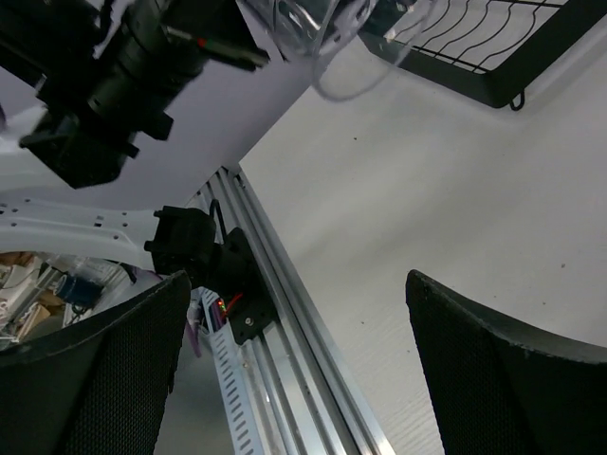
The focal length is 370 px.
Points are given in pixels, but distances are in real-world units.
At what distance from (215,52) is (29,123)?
0.203 m

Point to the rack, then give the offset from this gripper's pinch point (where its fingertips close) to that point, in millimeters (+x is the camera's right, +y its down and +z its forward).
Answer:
[474, 47], offset (223, -252, 321)

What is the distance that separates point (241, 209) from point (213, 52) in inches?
17.51

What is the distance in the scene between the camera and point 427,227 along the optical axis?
393 millimetres

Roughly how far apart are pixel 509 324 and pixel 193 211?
431 mm

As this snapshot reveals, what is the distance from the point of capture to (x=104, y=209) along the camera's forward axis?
44.7 centimetres

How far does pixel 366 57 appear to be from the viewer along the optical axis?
625 millimetres

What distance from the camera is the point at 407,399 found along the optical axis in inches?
12.75

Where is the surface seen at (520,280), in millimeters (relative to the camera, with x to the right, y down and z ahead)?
(184, 43, 310)

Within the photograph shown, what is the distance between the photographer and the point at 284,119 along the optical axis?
70.8 centimetres

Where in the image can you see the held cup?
(322, 38)

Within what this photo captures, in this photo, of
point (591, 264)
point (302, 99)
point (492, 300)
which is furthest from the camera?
point (302, 99)

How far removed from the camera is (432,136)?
0.449 meters

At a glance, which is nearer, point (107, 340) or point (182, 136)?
point (107, 340)

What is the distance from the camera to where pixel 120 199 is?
750 millimetres

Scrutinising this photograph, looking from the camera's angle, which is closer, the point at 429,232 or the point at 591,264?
the point at 591,264

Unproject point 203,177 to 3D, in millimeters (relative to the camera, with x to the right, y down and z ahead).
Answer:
(-209, -108, 786)

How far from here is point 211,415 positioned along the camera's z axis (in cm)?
46.4

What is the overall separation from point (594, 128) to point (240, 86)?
0.562 m
